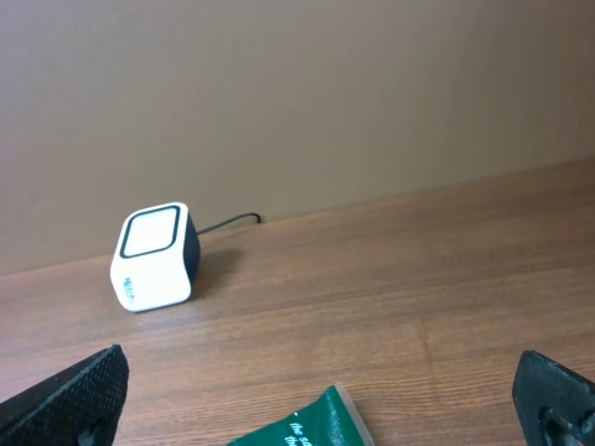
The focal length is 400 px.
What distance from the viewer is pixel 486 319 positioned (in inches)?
13.37

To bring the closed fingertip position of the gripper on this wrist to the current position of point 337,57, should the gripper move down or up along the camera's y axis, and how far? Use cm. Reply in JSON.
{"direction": "up", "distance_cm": 25.3}

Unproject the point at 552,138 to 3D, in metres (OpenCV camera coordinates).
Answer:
(0.370, -0.123, 0.557)

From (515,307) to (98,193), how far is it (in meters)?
0.59

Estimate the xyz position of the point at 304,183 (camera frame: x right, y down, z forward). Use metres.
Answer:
(0.012, -0.059, 0.611)

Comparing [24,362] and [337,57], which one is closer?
[24,362]

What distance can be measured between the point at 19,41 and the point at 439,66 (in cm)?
55.2

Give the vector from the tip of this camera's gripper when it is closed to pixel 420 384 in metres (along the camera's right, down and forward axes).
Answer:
(0.088, 0.088, 0.205)

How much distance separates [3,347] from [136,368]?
21.8 cm

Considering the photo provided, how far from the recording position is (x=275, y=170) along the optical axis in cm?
60.3

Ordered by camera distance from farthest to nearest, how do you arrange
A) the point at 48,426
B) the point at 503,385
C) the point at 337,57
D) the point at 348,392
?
the point at 337,57 > the point at 348,392 > the point at 503,385 > the point at 48,426

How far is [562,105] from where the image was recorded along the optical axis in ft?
1.76

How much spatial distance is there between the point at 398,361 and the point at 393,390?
30 mm

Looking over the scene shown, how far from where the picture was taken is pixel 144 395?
36.4cm

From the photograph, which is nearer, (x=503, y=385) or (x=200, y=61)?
(x=503, y=385)

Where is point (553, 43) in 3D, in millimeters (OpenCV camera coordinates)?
(336, -235, 502)

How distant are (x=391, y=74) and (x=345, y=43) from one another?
0.241 feet

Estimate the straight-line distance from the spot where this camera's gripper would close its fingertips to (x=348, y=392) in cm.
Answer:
23.9

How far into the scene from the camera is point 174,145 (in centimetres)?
59.4

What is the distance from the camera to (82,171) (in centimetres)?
62.1

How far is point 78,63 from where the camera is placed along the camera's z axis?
55.0cm

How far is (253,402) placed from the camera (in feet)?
1.07

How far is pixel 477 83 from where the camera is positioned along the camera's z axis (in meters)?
0.53

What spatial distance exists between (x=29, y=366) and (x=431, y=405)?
1.387ft

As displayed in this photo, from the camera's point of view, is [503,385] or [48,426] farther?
[503,385]

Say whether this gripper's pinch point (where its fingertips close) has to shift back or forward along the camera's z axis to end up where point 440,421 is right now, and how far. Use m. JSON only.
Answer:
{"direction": "forward", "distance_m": 0.173}

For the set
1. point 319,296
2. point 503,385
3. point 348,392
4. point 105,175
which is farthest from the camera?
point 105,175
